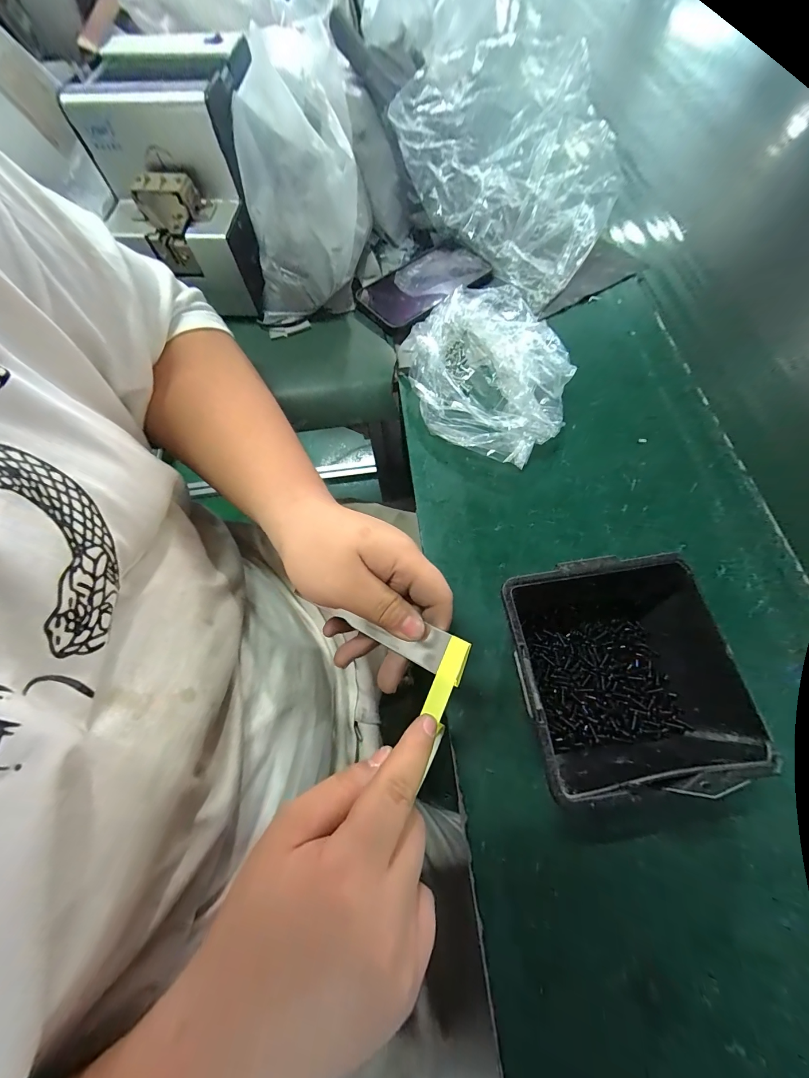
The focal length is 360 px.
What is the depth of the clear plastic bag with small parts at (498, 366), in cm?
33.8
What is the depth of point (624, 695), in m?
0.196
